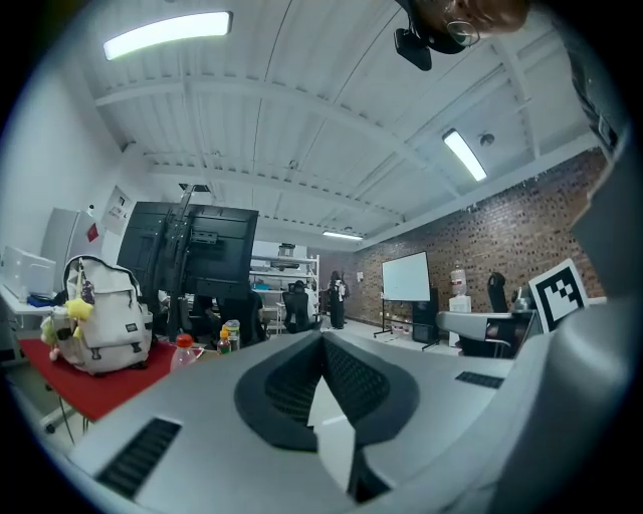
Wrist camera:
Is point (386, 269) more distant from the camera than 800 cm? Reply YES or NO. NO
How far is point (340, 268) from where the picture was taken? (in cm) 729.5 cm
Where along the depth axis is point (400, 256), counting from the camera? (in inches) 174.3 in
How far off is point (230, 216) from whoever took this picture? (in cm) 126.8 cm
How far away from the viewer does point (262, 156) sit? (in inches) 91.4 in
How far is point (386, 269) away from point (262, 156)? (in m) 3.959 m
